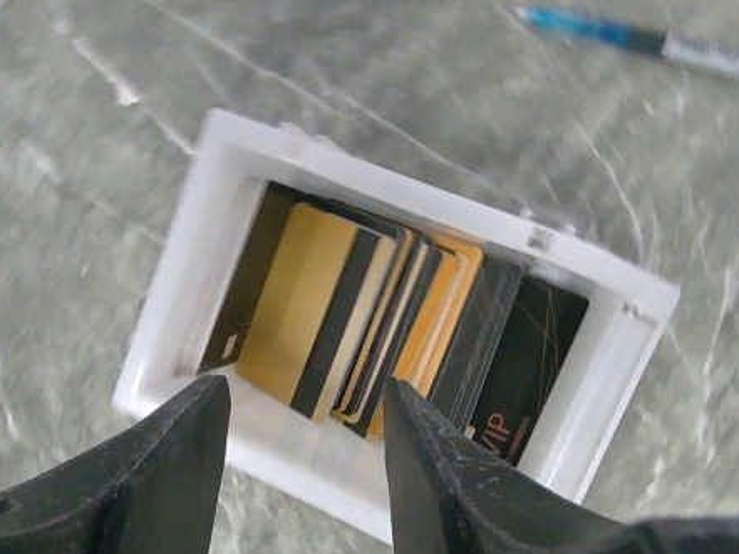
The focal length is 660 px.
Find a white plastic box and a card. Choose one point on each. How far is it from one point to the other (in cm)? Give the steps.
White plastic box: at (319, 462), depth: about 24.9 cm
Card: at (545, 317), depth: about 27.2 cm
Offset across the image: about 10.9 cm
Depth offset = 27.2 - 24.9 = 2.3 cm
Straight-line distance = sqrt(offset across the image^2 + depth offset^2) = sqrt(10.9^2 + 2.3^2) = 11.1 cm
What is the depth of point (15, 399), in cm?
35.9
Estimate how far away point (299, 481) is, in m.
0.237
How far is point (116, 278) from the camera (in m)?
0.338
